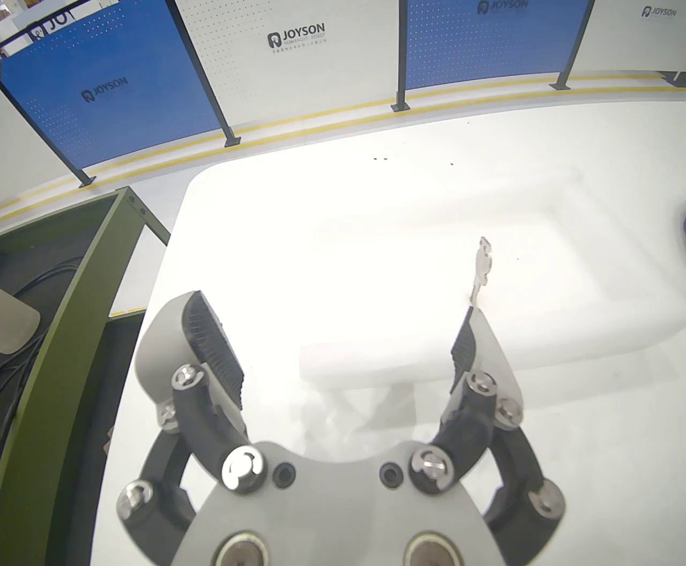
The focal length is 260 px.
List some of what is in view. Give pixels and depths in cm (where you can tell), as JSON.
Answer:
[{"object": "key", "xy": [482, 267]}, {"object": "foam block", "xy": [563, 322], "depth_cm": 15.0}]

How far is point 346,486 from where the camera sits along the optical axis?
0.06 m

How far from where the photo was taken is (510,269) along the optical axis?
210mm

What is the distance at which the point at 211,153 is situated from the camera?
227.3 centimetres

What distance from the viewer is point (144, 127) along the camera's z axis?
217.3 centimetres

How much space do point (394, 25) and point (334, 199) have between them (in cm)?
245.8

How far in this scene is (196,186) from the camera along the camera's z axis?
37.0cm

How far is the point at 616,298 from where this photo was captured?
0.18 meters

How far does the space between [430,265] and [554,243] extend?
0.387ft

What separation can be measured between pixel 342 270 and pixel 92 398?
32.0 centimetres

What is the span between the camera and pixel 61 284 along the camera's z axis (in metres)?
0.37

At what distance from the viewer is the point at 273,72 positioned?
1.98m

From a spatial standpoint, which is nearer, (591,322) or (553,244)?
(591,322)

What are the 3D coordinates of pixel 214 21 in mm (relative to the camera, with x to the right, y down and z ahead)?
(-840, -1841, 1578)

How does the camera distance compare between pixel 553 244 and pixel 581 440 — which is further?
pixel 553 244

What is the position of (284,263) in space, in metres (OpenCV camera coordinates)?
(-0.053, -0.029, 0.253)

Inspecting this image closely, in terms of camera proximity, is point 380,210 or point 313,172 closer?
point 380,210

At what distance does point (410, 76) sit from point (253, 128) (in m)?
1.49
